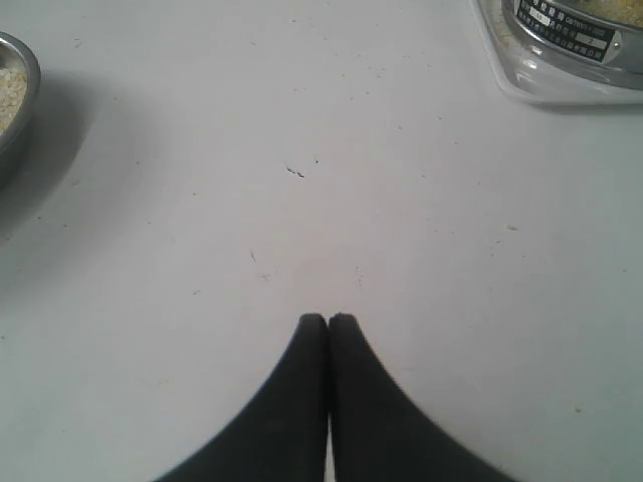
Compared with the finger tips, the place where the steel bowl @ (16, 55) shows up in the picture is higher.
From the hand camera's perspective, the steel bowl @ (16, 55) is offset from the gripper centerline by 5.6cm up.
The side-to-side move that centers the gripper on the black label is 18.2cm to the right.
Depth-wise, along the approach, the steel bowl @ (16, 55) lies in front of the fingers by 27.3cm.
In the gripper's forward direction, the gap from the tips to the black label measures 26.6cm.
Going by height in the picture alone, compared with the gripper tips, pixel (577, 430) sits lower.
